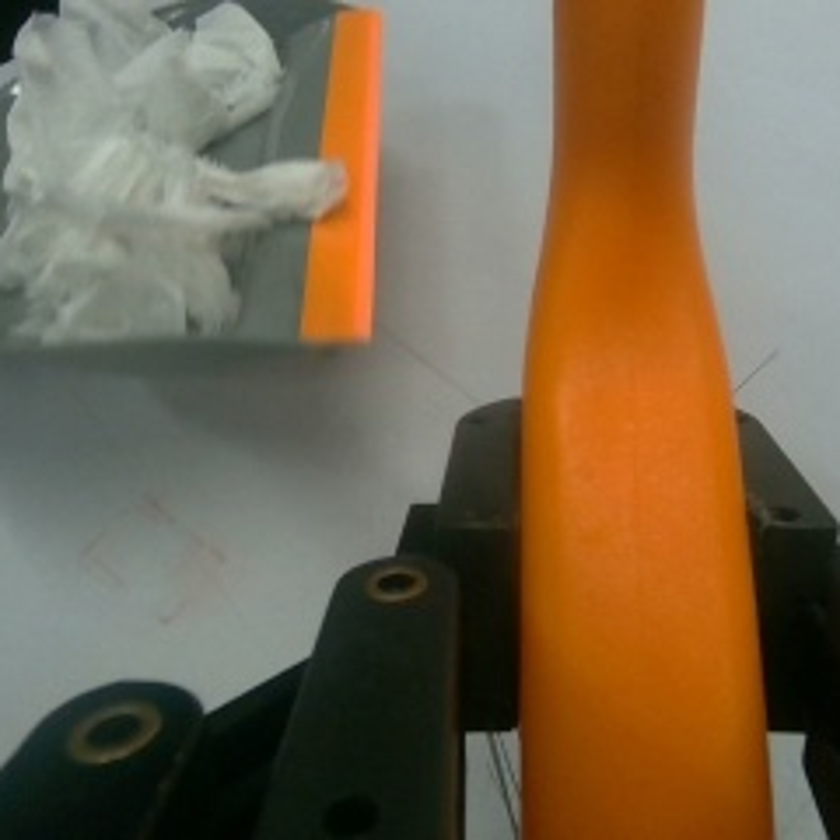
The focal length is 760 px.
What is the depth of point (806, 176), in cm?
27.6
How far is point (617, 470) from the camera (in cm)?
7.9
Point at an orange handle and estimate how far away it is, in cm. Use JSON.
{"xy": [642, 659], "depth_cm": 7.0}
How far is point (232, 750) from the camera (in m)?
0.06
